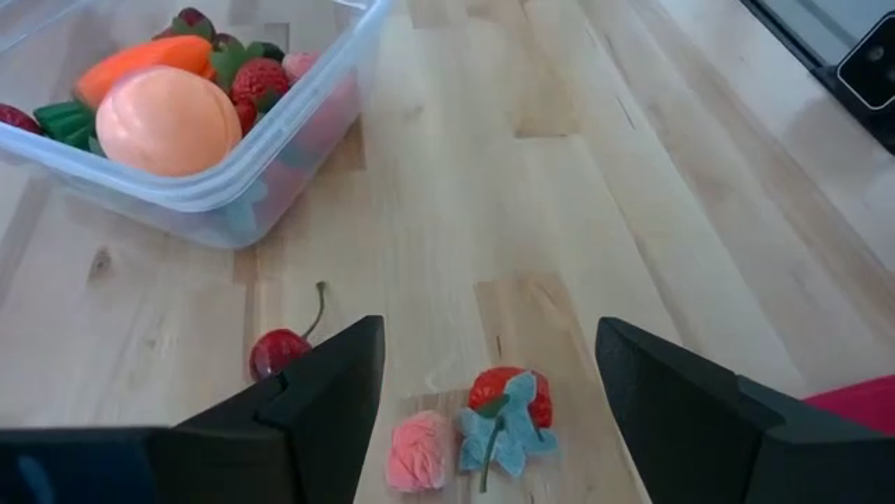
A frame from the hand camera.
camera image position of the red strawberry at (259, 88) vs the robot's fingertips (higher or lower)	higher
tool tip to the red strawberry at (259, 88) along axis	18 centimeters
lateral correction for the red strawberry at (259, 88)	left
